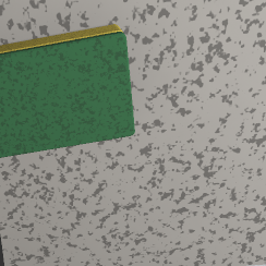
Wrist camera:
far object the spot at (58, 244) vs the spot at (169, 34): The spot at (58, 244).
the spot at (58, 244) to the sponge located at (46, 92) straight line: 16.8 cm.
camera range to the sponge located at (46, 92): 21.6 cm.
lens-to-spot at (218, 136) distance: 29.4 cm.
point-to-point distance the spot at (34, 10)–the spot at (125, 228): 20.7 cm.
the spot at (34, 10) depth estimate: 21.5 cm.
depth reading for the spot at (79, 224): 31.3 cm.
